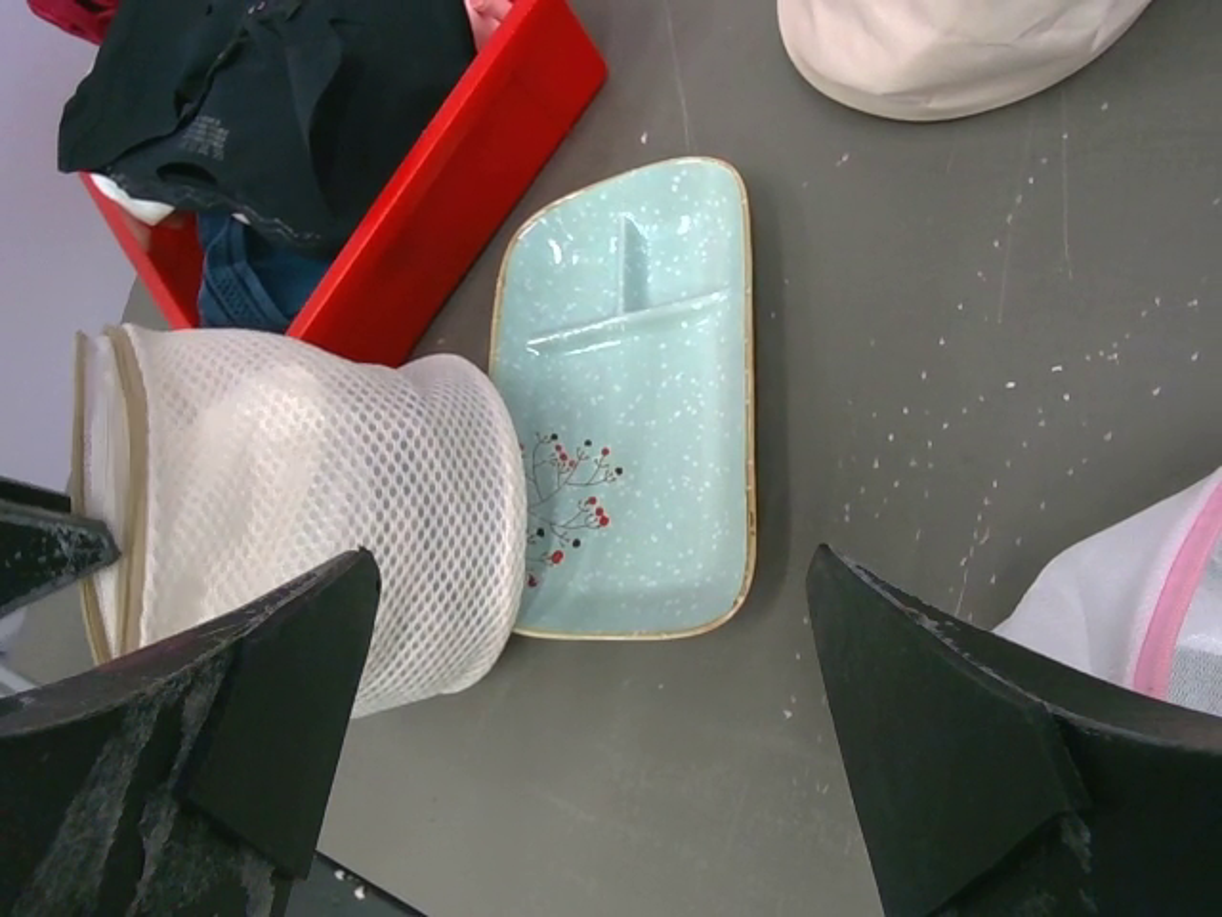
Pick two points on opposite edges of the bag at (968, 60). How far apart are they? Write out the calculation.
Real size ≈ 11.8 cm
Edges: (793, 60), (1091, 60)
Apparent size = 1091 - 793 = 298 px
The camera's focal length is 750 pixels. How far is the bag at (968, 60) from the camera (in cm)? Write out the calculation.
Distance from the camera = focal length × real size / apparent size = 750 × 11.8 / 298 = 29.7 cm
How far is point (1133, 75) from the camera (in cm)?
27.8
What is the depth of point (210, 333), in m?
0.284
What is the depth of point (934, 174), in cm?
30.9
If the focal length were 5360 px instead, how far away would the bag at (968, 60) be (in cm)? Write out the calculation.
Distance from the camera = focal length × real size / apparent size = 5360 × 11.8 / 298 = 212.2 cm
